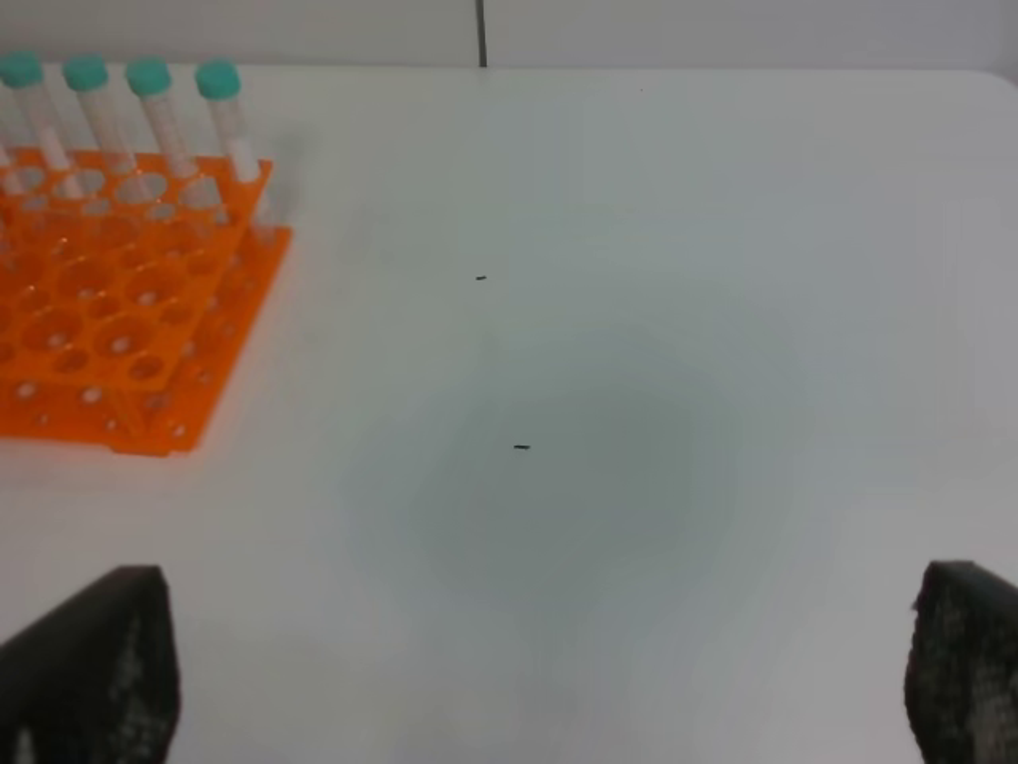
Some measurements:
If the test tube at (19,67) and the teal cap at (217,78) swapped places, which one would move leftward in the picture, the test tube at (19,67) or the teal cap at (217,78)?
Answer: the teal cap
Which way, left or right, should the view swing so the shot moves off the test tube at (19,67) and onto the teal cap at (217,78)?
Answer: right
